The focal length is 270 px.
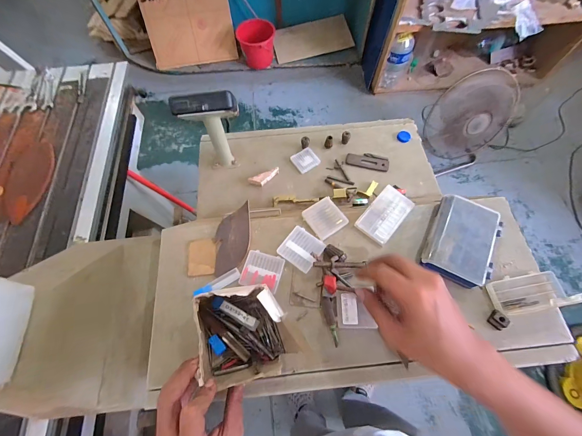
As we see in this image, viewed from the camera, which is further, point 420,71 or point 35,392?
point 420,71

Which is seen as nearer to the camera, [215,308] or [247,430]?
[215,308]

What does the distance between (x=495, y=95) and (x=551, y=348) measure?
146.5cm

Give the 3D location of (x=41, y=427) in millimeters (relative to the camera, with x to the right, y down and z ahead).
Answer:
(-560, 471, 598)

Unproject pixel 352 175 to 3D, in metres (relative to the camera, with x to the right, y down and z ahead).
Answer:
(0.142, -0.098, 0.616)

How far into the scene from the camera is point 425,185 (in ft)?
1.988

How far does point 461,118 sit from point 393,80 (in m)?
0.660

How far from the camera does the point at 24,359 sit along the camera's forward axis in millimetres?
405

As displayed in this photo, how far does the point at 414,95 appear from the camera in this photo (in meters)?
1.870

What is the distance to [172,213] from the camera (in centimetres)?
152.5

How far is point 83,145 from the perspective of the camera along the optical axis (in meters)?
0.925

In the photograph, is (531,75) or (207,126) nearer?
(207,126)

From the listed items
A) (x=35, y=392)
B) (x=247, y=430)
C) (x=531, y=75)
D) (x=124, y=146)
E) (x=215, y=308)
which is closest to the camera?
(x=215, y=308)

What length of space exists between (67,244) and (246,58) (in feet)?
6.021

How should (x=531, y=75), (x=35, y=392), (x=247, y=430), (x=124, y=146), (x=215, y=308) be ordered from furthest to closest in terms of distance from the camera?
(x=531, y=75)
(x=247, y=430)
(x=124, y=146)
(x=35, y=392)
(x=215, y=308)

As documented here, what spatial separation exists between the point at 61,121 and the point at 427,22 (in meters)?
1.864

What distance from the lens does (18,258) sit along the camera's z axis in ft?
2.545

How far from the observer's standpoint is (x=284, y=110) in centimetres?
193.5

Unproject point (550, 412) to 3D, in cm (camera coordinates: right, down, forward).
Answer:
(24.0, 18.1, 24.7)

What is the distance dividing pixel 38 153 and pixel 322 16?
6.909 feet

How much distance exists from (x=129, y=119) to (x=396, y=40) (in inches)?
61.88

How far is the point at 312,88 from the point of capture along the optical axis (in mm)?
2034

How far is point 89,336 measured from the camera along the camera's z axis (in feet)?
1.784
